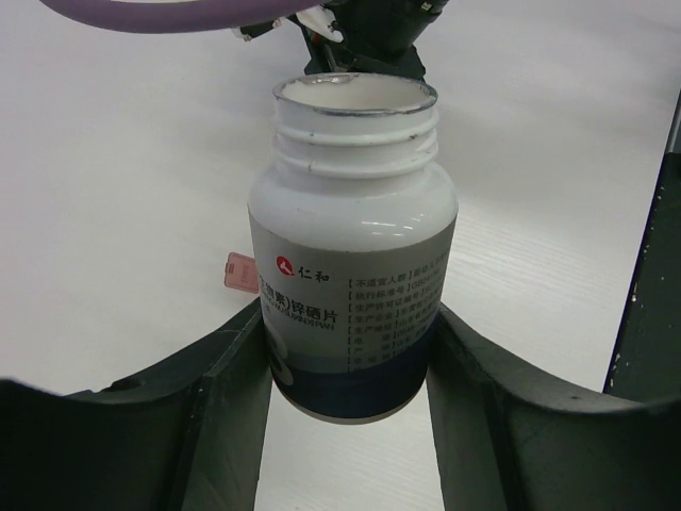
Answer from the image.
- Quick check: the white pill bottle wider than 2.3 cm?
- yes
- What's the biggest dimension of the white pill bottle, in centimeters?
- about 9 cm
